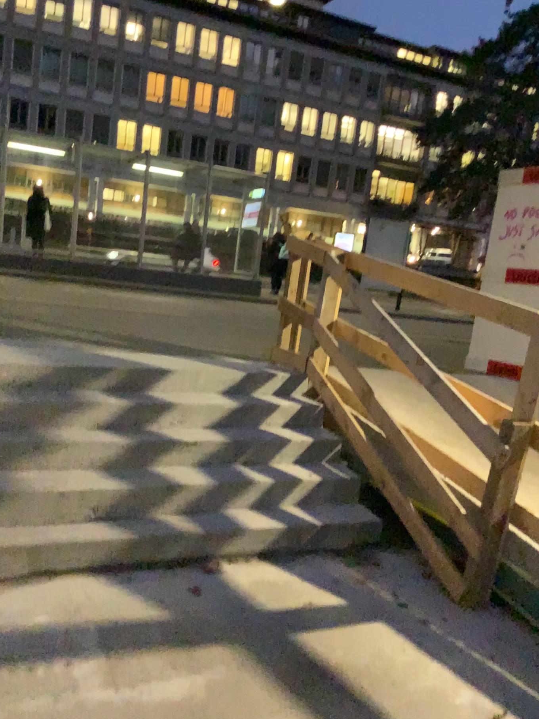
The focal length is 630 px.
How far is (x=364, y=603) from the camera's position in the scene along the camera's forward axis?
325cm

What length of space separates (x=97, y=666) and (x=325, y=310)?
9.59 ft

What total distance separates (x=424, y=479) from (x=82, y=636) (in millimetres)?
2039

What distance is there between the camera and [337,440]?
4501mm

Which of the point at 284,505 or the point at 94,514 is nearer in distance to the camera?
the point at 94,514

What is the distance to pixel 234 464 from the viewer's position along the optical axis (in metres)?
3.98

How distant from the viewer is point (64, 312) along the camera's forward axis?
4.69 m

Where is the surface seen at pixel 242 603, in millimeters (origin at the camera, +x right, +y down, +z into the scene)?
(-131, 1197, 3108)

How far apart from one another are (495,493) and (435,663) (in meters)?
0.84

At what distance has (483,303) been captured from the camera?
11.2 ft

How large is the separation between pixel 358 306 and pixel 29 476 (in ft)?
7.55

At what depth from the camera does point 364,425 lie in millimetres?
4300

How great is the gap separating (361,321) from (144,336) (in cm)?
169

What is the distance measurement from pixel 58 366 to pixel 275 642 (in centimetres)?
226

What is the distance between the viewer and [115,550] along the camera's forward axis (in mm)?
3210

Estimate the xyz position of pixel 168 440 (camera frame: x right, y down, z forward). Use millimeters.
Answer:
(-638, 511, 3981)

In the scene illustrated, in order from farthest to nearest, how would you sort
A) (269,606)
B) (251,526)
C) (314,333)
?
(314,333)
(251,526)
(269,606)

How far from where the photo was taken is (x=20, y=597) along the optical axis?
9.37 ft

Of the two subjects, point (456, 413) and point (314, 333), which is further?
point (314, 333)

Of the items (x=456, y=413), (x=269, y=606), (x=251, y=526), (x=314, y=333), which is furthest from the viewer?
(x=314, y=333)

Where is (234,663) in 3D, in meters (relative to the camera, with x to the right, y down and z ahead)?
(-0.15, 1.27, 2.66)

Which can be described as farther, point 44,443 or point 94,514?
point 44,443

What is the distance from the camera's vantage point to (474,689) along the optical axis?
8.73 feet
